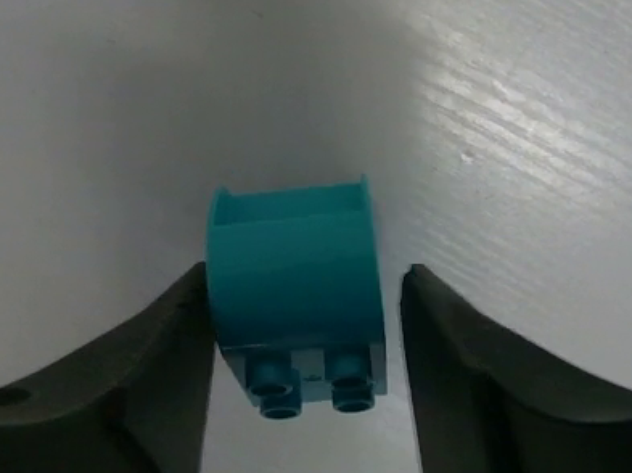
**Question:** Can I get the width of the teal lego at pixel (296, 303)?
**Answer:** 0.031 m

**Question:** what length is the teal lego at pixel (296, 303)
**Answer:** 0.046 m

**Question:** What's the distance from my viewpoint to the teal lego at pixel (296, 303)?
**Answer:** 0.116 m

